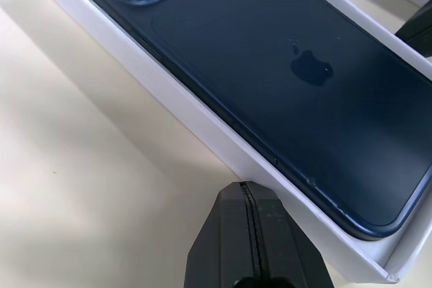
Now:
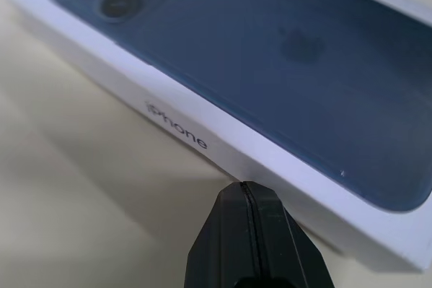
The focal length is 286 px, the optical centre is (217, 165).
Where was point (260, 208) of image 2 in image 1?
on the gripper
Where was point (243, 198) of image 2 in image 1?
on the gripper
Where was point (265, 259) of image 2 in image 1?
on the gripper
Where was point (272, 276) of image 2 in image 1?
on the gripper
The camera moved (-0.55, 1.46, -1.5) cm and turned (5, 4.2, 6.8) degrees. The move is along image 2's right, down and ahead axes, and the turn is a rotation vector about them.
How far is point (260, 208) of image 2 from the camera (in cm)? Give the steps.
Same point in image 1: it moves with the camera, so can't triangulate
Estimated depth ≈ 7.2 cm
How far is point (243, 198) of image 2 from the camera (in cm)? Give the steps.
Same point in image 1: it moves with the camera, so can't triangulate
Estimated depth ≈ 7.7 cm
